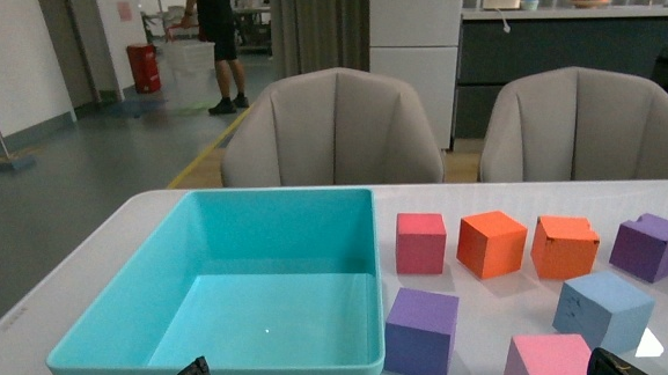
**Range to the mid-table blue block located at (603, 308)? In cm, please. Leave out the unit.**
42.5

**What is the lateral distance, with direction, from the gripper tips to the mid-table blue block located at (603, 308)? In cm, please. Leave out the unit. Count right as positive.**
+23.1

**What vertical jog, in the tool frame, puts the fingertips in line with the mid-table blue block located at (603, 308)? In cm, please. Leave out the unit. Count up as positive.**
-18.4

